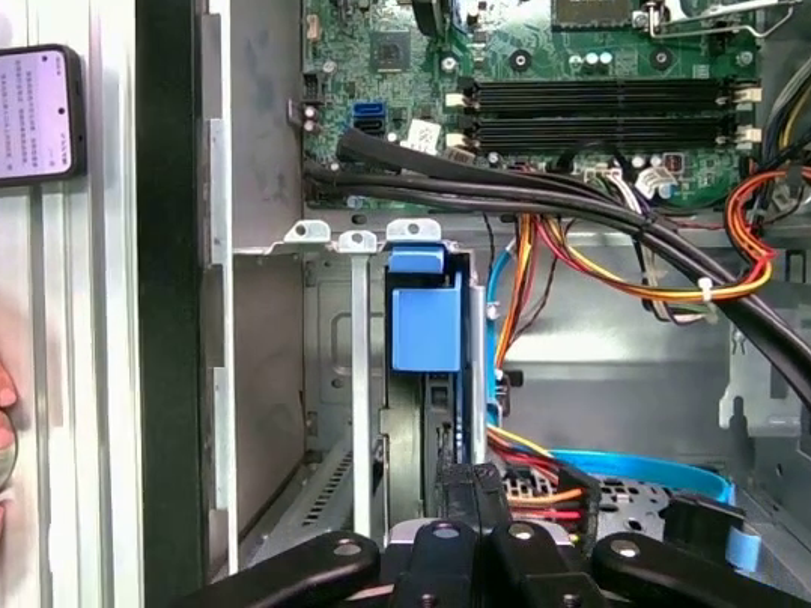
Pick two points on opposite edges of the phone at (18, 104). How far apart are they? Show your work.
Real span ≈ 8.0 cm
Edges: (16, 48), (21, 183)
Apparent span = √((21 - 16)² + (183 - 48)²) = 135 px
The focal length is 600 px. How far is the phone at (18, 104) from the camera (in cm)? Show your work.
Depth = focal length × real span / apparent span = 600 × 8.0 / 135 = 35.6 cm
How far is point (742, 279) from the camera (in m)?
0.238
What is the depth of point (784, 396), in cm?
27.4
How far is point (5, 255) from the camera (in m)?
0.365
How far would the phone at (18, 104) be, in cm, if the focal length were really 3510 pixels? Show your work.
Depth = focal length × real span / apparent span = 3510 × 8.0 / 135 = 208.0 cm
